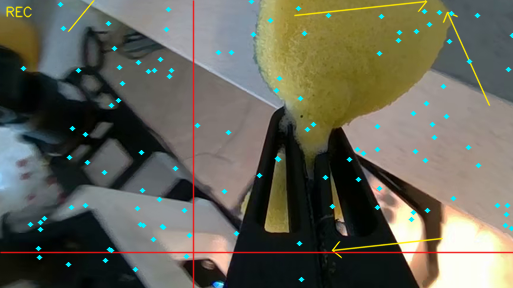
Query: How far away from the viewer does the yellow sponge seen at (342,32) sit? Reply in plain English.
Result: From where the picture was taken, the yellow sponge seen at (342,32) is about 10.2 cm away.
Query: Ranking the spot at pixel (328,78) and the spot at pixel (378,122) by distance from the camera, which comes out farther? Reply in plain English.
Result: Measured from the camera, the farther of the spot at pixel (328,78) and the spot at pixel (378,122) is the spot at pixel (378,122).
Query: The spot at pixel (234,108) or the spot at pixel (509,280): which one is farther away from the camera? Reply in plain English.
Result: Between the spot at pixel (234,108) and the spot at pixel (509,280), the one lying at greater depth is the spot at pixel (234,108).
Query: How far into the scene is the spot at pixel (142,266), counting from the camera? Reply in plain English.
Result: The photo places the spot at pixel (142,266) at a depth of 24.8 cm.
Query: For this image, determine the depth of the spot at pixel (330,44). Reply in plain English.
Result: The spot at pixel (330,44) is at a depth of 10.2 cm.
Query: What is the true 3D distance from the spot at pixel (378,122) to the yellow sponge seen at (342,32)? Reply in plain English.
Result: The 3D distance between the spot at pixel (378,122) and the yellow sponge seen at (342,32) comes to 28.1 cm.
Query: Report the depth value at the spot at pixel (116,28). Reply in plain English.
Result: From the viewpoint of this photo, the spot at pixel (116,28) is 191.4 cm away.
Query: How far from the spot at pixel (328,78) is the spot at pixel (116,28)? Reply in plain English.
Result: The spot at pixel (116,28) and the spot at pixel (328,78) are 203.1 cm apart.
